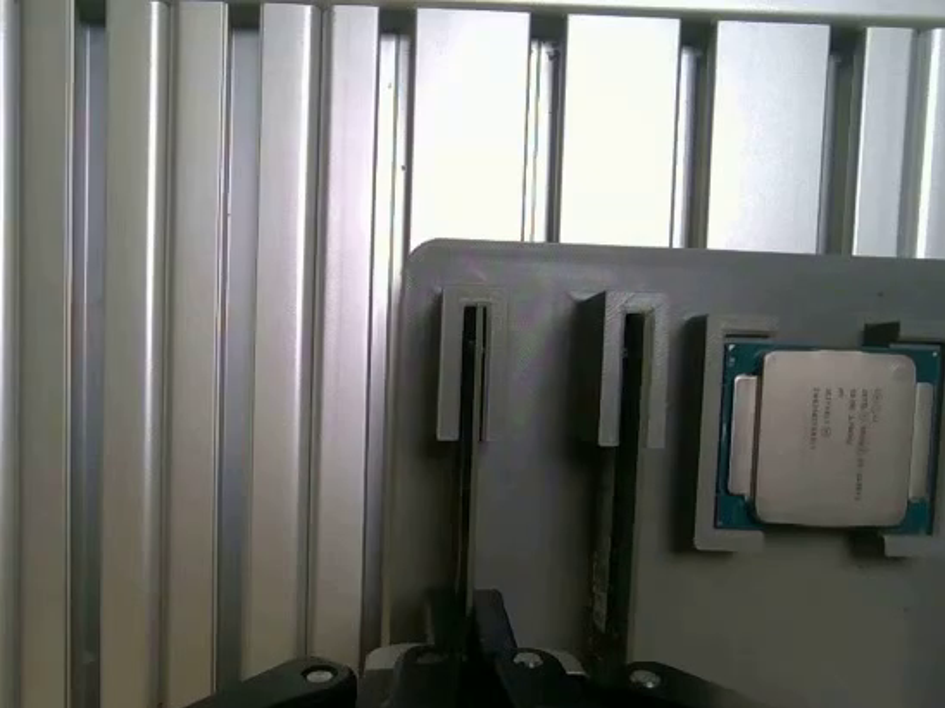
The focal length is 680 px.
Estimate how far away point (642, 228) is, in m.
0.179
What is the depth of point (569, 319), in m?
0.171
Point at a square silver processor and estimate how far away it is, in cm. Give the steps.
Location: (833, 440)
Edges: (830, 525), (840, 352)
Size in pixels = sqrt((840 - 830)^2 + (525 - 352)^2) = 173 px
True size: about 4.1 cm
Distance from the camera = focal length * true size / size in pixels = 680 * 4.1 / 173 = 16.1 cm
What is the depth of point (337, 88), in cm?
17.9
